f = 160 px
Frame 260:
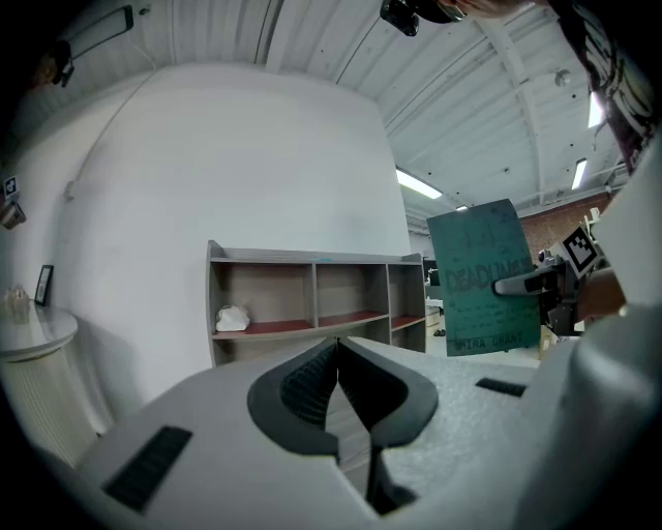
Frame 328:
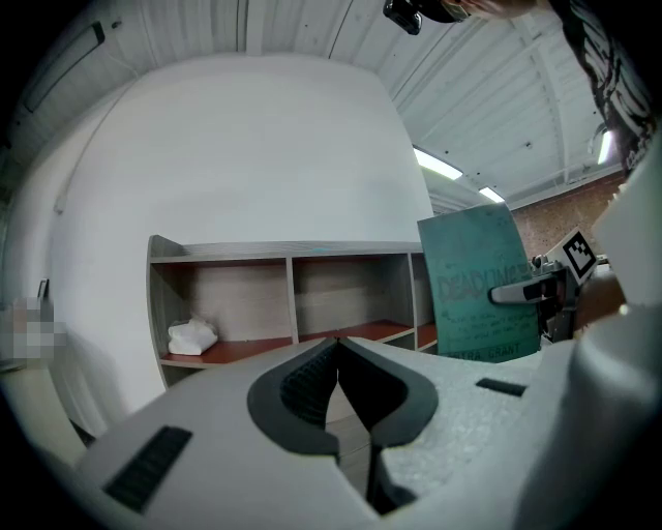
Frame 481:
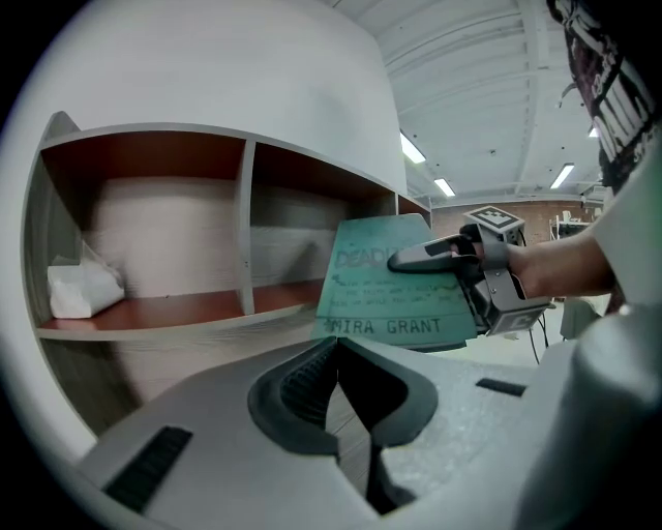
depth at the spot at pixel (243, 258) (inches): 6.0
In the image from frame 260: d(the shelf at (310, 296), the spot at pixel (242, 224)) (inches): 14.4
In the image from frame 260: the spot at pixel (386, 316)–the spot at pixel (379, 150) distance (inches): 41.8
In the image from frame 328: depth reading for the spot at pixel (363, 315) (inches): 18.8
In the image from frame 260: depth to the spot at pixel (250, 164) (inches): 21.7
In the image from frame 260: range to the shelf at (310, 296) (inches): 19.8
